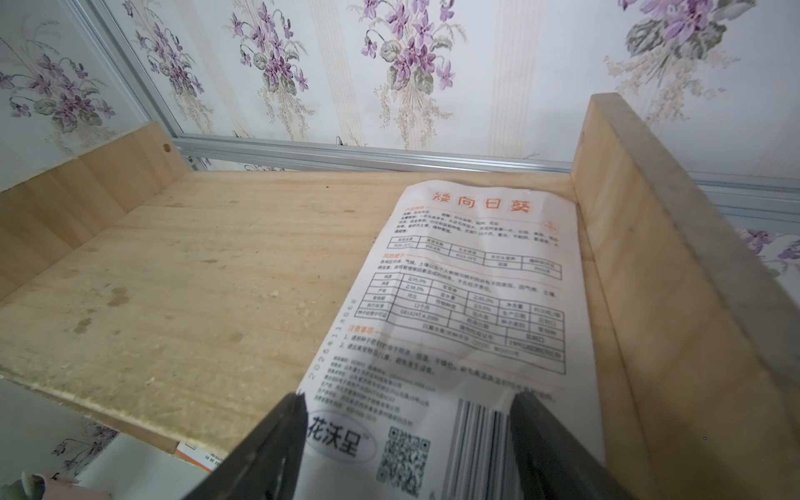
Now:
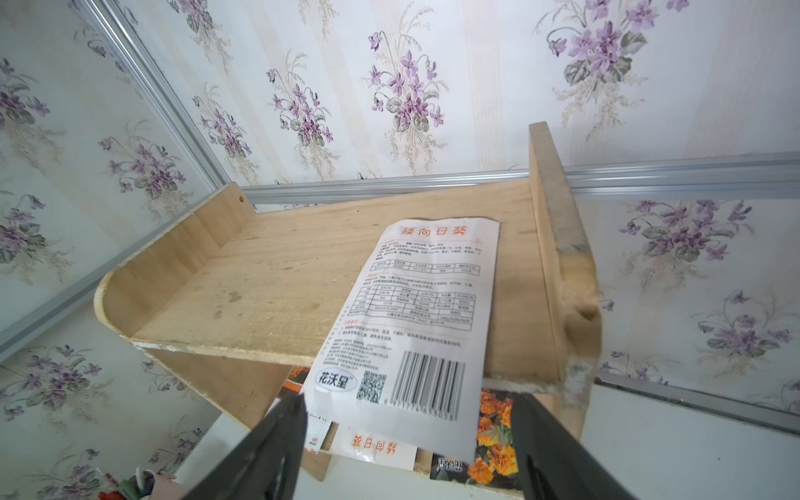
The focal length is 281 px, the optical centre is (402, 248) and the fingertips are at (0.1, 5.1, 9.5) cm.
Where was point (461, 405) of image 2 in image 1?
out of view
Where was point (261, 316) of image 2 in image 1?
[147, 340]
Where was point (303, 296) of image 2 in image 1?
[221, 315]
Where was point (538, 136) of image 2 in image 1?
[611, 110]
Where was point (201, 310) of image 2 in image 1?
[61, 313]
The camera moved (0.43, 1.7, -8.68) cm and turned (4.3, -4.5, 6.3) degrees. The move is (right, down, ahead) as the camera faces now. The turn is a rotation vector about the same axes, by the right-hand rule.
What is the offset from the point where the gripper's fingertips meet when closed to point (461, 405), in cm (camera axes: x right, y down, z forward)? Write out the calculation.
In image 1: out of view, so can't triangulate
Depth by eye ≈ 14.5 cm
Right of the camera ≈ 3.0 cm
Down from the camera ≈ 7.6 cm
Offset = (right, down, depth) - fingertips = (3.0, 7.6, 14.5) - (0.1, 5.1, 9.5) = (2.9, 2.5, 5.0) cm
Between the fingers? no
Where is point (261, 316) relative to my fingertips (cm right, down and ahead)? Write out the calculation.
In image 1: (147, 340)
Lens distortion: small
Without the rotation = (147, 340) rotated by (-4.3, 4.5, -6.3) degrees = (190, 383)
Parallax in x = 190 - 261 = -71 px
Pixels from centre = 190 - 402 = -212 px
Depth = (focal length * move right - pixels from centre * move ahead) / parallax = (281 * 0.43 - (-212) * (-8.68)) / (-71) = (120.83 - 1840.16) / (-71) = -1719.33 / (-71) = 24.2 cm
Right of the camera ≈ -12.2 cm
Down from the camera ≈ 5.4 cm
Offset = (right, down, depth) - fingertips = (-12.2, 5.4, 24.2) - (0.1, 5.1, 9.5) = (-12.3, 0.3, 14.7) cm
Between the fingers? no
